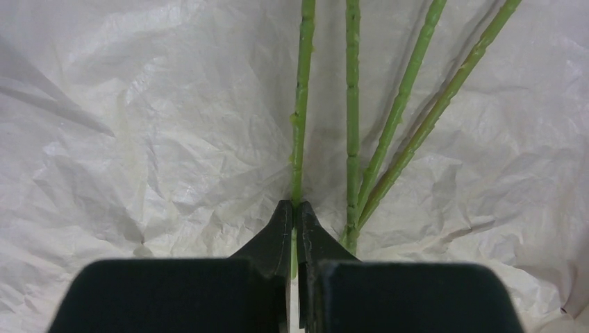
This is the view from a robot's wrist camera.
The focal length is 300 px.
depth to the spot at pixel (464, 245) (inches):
6
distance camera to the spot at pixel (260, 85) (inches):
5
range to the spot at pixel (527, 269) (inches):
5
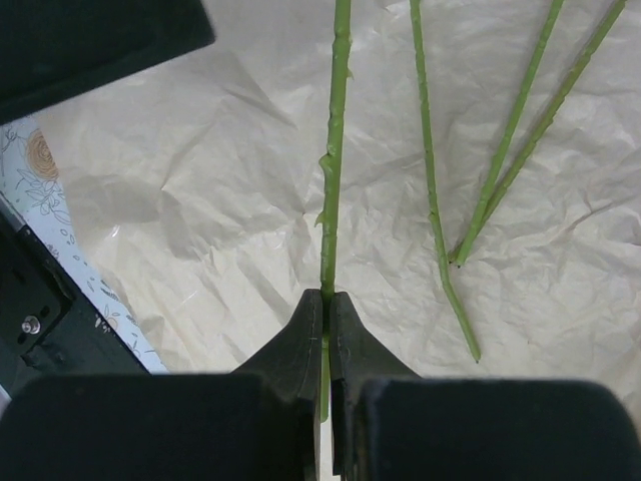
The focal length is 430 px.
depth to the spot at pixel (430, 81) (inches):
10
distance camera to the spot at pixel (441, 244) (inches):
10
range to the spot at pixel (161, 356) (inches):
12
